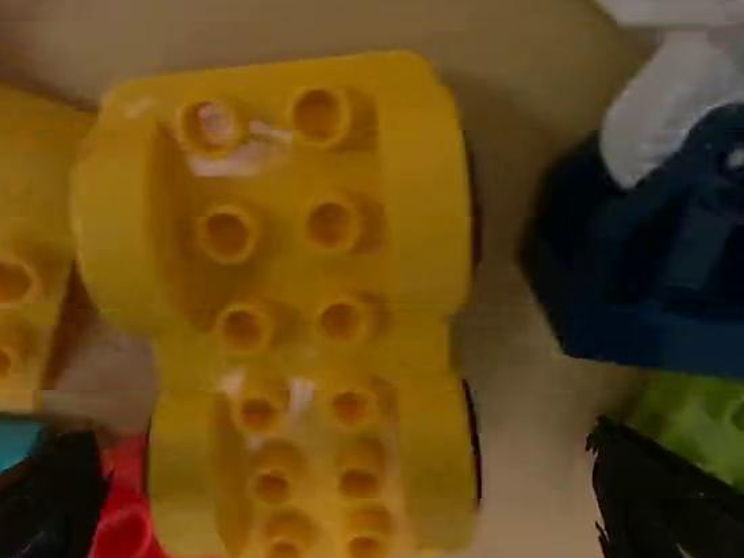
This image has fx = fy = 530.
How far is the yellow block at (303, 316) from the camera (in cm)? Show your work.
Physical span: about 5.3 cm
Endpoints: (145, 333), (463, 299)
Span in the image = sqrt((463 - 145)^2 + (333 - 299)^2) = 320 px
Distance = focal length * physical span / span in the image = 530 * 5.3 / 320 = 8.8 cm
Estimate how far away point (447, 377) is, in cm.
9.3
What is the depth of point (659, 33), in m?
0.090
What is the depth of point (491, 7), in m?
0.094
